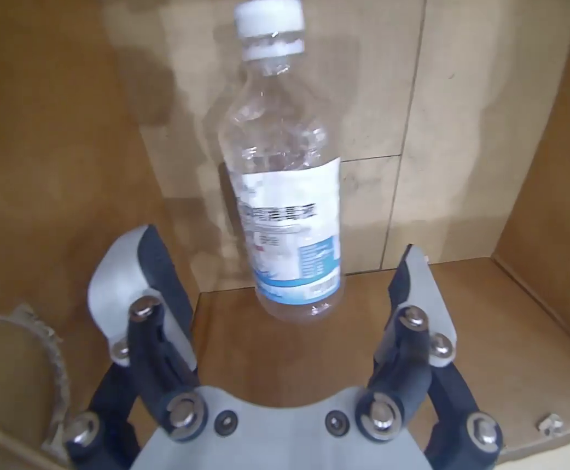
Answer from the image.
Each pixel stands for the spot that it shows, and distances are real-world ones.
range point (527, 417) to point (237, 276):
8.8 inches.
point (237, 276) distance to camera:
9.5 inches.
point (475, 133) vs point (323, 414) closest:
Point (323, 414).
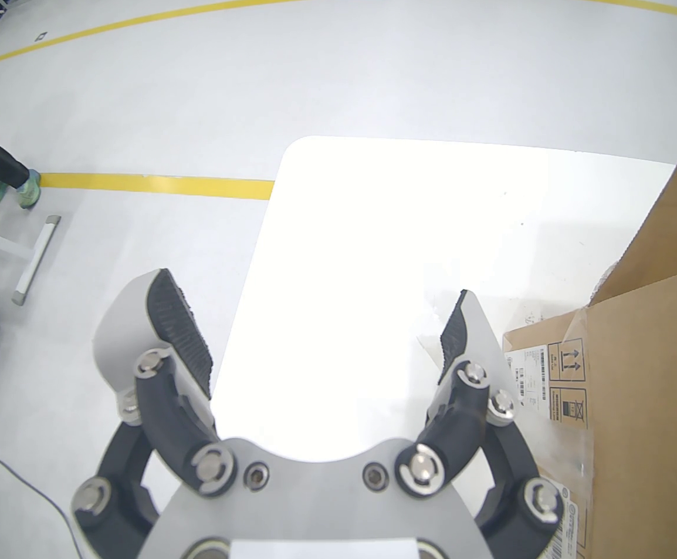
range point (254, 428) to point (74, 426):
46.1 inches.
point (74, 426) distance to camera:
38.3 inches.
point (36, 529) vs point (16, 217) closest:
Point (36, 529).
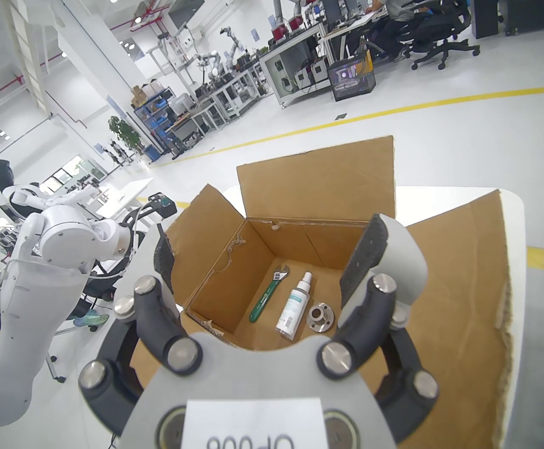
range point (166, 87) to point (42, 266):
246.6 inches.
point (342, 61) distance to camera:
91.6 inches.
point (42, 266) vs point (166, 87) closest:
Point (42, 266).
